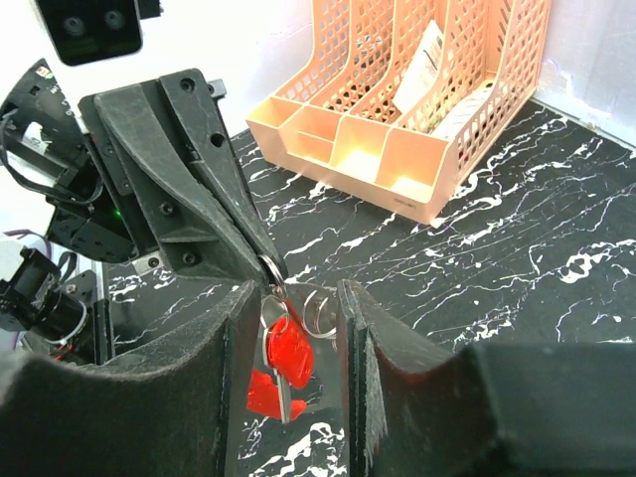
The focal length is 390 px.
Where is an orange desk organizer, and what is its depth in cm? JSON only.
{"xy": [332, 126], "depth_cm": 57.2}
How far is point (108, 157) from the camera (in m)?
0.193
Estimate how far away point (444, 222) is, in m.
0.494
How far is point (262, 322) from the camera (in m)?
0.168
